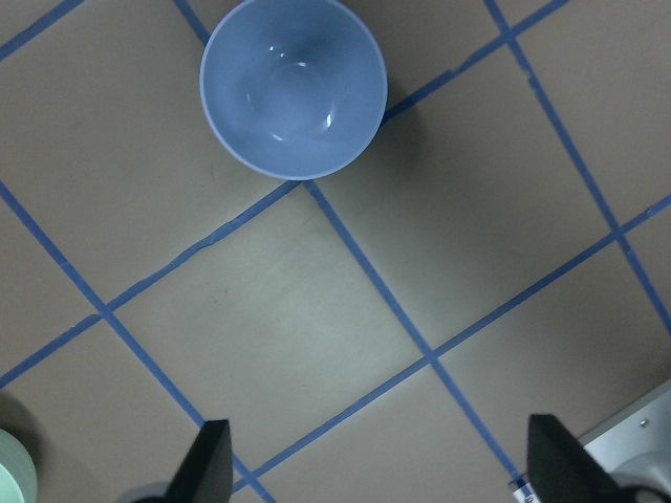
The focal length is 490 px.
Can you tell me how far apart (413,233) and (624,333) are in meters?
0.268

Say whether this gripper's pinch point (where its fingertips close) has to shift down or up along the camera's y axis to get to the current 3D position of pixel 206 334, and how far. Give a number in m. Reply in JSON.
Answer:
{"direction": "down", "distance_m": 0.026}

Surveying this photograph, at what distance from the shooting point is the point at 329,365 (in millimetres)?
517

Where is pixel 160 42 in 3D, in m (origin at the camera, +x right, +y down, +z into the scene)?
(-0.161, -0.192, 0.441)

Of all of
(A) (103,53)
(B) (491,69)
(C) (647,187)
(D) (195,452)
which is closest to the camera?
(D) (195,452)

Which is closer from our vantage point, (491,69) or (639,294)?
(491,69)

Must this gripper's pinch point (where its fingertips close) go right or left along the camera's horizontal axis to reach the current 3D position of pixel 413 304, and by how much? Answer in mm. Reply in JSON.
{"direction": "right", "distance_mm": 67}

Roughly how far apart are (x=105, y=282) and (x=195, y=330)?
0.324 ft

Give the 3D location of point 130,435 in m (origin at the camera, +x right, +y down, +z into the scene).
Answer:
(-0.217, 0.191, 0.508)

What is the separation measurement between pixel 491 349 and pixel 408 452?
14.7 cm

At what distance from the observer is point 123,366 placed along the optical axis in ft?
1.615

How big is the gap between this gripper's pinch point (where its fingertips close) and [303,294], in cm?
34.2

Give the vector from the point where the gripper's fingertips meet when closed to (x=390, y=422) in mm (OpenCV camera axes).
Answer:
(45, 129, 373)

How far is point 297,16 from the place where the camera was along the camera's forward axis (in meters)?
0.404

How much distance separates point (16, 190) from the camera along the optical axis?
452mm

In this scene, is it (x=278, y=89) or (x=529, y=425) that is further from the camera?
(x=278, y=89)

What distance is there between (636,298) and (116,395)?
0.564 meters

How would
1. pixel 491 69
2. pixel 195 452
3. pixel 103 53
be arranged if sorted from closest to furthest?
pixel 195 452
pixel 103 53
pixel 491 69

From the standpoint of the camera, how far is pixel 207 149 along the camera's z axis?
1.509ft

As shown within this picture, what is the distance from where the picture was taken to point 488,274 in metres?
0.513

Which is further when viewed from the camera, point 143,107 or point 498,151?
point 498,151

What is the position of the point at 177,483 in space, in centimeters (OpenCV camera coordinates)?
(-3.7, 5.3, 11.2)

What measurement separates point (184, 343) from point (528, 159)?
0.397 meters

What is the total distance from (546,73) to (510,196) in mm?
124

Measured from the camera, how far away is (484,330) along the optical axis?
0.524 m

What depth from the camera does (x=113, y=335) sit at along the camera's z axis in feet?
1.593

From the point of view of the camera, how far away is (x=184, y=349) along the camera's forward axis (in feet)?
1.628
